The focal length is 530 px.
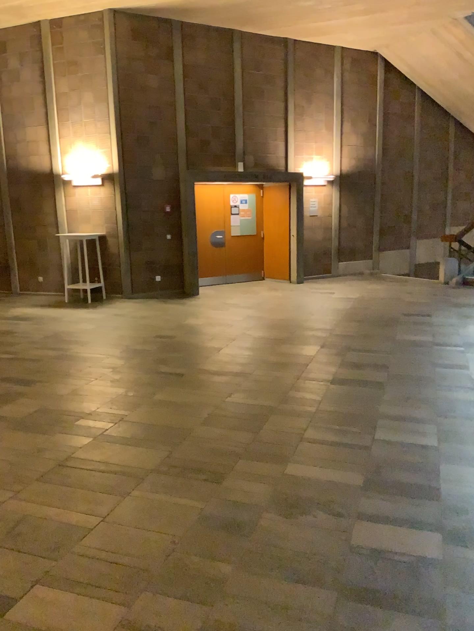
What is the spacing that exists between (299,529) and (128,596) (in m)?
0.85

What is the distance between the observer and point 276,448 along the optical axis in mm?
3395

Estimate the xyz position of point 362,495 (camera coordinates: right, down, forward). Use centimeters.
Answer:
(68, 100, 282)

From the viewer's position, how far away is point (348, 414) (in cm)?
392

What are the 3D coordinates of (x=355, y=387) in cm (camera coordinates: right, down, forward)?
(102, 67, 450)

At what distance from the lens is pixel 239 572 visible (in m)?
2.24

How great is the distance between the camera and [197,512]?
106 inches

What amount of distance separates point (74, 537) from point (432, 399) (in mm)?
2887

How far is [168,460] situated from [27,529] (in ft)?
3.02

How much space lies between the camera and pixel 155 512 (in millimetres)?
2688

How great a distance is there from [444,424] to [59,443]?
2648mm

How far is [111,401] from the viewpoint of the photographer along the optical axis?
4.25m

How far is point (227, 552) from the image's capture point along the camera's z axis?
2.37 m

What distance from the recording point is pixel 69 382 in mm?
4738

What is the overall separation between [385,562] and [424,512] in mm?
480

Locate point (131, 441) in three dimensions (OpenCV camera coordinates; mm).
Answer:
(-705, 892, 3529)

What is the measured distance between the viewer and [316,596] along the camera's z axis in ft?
6.85
